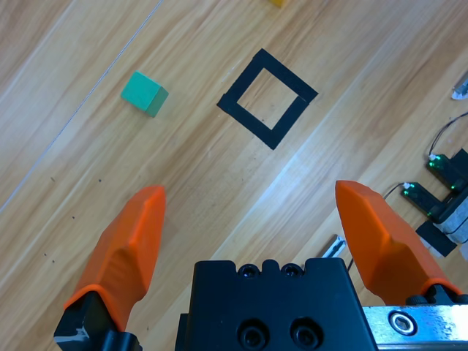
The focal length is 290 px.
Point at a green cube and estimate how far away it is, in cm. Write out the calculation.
Position in the image: (143, 93)
Edge pixels: (128, 83), (162, 104)
Size in the image = √((162 − 128)² + (104 − 83)²) = 40 px
Real size ≈ 5.1 cm
Depth = focal length × real size ÷ size in the image = 290 × 5.1 ÷ 40 = 37.0 cm
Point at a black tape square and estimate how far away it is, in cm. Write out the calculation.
Position in the image: (272, 137)
Edge pixels: (239, 76), (295, 120)
Size in the image = √((295 − 239)² + (120 − 76)²) = 71 px
Real size ≈ 10.1 cm
Depth = focal length × real size ÷ size in the image = 290 × 10.1 ÷ 71 = 41.3 cm
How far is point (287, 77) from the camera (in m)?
0.40
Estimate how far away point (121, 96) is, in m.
0.41
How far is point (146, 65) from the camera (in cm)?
40.9
